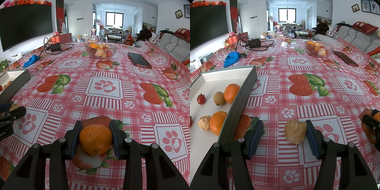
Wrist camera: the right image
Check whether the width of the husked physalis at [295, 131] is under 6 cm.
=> yes
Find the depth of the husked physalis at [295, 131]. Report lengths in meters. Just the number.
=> 0.100
